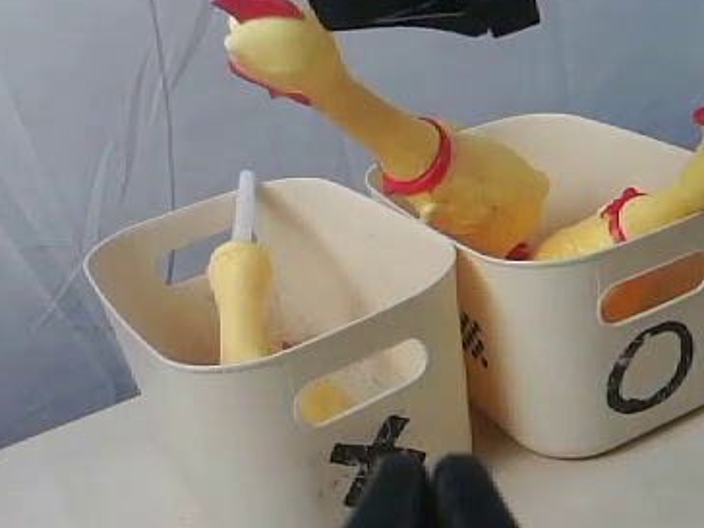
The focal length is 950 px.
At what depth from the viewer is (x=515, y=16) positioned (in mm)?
447

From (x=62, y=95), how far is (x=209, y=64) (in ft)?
0.403

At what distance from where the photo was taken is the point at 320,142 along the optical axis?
896 millimetres

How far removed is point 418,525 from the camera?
0.314ft

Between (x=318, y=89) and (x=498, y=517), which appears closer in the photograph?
(x=498, y=517)

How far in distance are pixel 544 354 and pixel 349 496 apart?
5.36 inches

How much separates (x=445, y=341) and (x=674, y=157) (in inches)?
8.85

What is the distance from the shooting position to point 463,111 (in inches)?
36.93

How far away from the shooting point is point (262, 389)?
47.9 cm

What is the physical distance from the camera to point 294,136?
2.907ft

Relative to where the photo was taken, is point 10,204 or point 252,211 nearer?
point 252,211

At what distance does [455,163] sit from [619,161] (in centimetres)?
18.2

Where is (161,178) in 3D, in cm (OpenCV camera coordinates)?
(-16.6, -7.5, 85.3)

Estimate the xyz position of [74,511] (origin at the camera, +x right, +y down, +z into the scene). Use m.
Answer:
(-0.179, 0.161, 0.636)

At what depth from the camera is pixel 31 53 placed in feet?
2.550

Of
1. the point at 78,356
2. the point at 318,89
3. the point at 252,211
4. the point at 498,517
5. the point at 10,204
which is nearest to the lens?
the point at 498,517

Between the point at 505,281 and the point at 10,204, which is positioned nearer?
the point at 505,281

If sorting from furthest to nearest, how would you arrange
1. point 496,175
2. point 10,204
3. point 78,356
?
point 78,356, point 10,204, point 496,175

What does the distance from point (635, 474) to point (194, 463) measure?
25.9cm

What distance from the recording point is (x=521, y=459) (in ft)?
1.948

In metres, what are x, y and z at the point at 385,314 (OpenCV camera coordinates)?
(0.018, 0.026, 0.494)

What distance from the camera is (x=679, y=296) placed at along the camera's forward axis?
56.8cm

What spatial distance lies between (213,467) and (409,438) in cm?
10.9
